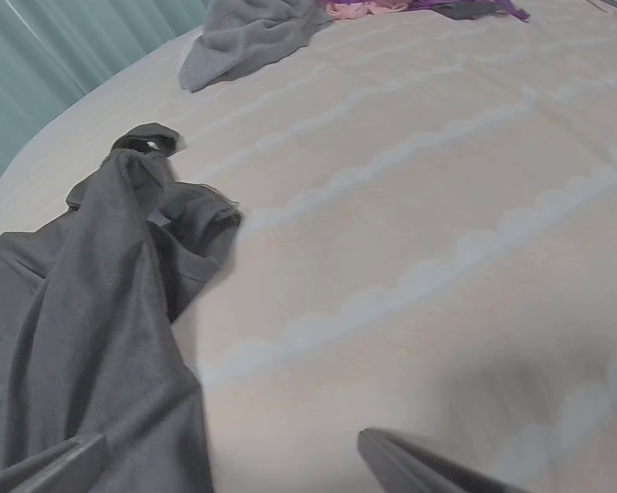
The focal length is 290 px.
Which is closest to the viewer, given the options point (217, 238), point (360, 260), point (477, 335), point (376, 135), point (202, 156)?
point (477, 335)

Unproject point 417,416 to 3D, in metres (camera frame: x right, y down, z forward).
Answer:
(0.042, 0.057, 0.092)

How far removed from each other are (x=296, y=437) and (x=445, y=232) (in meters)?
0.111

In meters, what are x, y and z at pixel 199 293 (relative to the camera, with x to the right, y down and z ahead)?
(-0.058, 0.024, 0.146)

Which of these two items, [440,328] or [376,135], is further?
[376,135]

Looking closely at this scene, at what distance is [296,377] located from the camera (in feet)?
0.359

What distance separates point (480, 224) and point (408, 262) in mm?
42

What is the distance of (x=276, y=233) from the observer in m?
0.160

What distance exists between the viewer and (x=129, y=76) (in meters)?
0.724

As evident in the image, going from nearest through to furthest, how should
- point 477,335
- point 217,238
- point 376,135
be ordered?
point 477,335
point 217,238
point 376,135

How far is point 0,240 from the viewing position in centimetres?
23.6

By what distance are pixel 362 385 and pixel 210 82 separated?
1.261 feet

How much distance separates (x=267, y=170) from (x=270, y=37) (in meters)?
0.234

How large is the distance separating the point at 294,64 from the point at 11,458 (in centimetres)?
41.9

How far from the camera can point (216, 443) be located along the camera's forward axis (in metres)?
0.096

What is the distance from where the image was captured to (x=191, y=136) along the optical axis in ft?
0.870

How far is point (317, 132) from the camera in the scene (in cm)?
21.2

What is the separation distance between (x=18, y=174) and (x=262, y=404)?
3.113 feet

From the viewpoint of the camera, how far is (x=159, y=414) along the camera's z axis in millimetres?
97

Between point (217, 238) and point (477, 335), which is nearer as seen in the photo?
point (477, 335)

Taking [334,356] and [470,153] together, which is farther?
[470,153]

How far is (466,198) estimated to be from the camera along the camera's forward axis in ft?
0.480

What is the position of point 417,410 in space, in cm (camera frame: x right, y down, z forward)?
(4.2, 5.6, 9.4)
